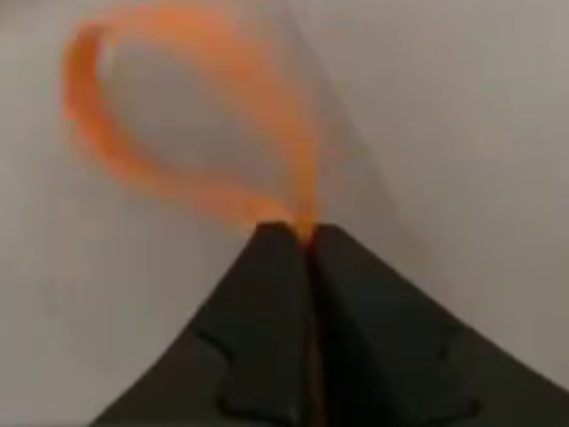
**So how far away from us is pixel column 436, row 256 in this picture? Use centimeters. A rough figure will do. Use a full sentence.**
From the viewpoint of this photo, pixel column 436, row 256 is 12 cm away.

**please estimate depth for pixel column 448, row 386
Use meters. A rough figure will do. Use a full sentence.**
From the lens, pixel column 448, row 386 is about 0.07 m away.

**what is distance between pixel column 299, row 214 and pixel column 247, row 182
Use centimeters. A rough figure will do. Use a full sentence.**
Taking depth into account, pixel column 299, row 214 and pixel column 247, row 182 are 1 cm apart.

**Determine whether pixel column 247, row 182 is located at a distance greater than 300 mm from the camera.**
No.

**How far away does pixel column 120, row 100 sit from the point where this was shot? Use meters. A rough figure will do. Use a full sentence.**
Relative to the camera, pixel column 120, row 100 sits at a depth of 0.12 m.

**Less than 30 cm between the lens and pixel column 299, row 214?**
Yes.

